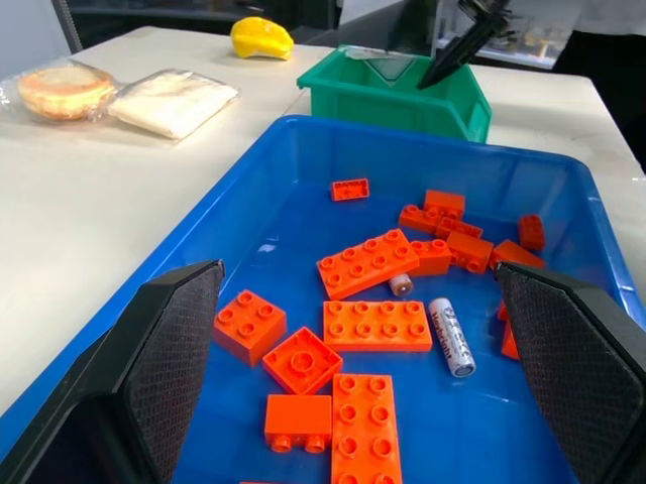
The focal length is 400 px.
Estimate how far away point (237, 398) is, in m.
0.201
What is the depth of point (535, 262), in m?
0.266
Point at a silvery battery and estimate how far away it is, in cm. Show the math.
Pixel: (451, 338)
Endpoints: (437, 298), (466, 376)
Apparent span = sqrt((466 - 437)**2 + (376 - 298)**2) = 83 px
Real span ~ 4.7 cm
Distance from the camera = focal length * real span / apparent span = 400 * 4.7 / 83 = 22.7 cm
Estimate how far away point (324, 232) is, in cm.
30.1
